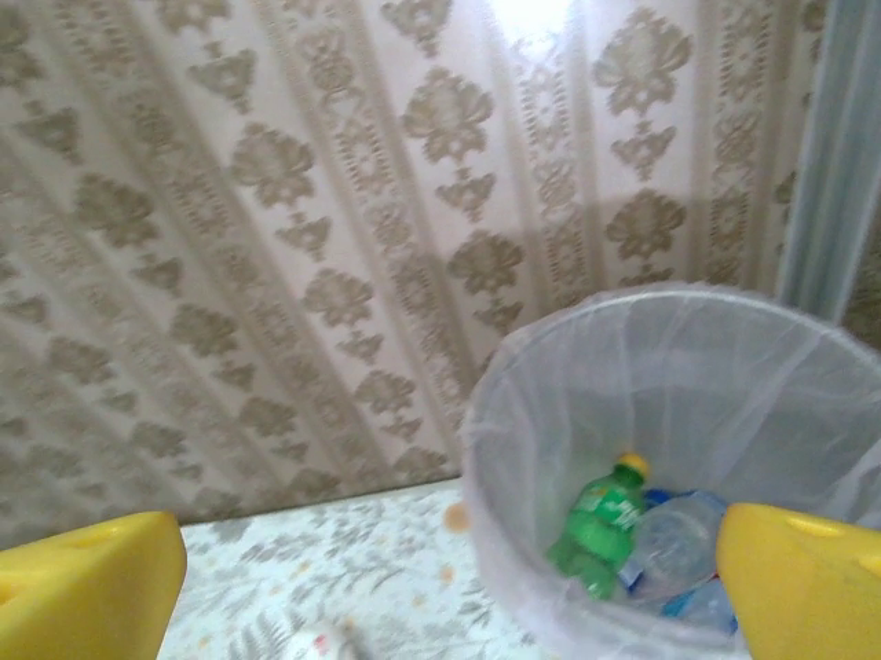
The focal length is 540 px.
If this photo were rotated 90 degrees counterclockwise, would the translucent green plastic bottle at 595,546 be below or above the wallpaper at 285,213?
above
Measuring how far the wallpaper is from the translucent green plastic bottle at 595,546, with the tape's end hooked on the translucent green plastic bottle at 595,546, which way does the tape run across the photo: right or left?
left
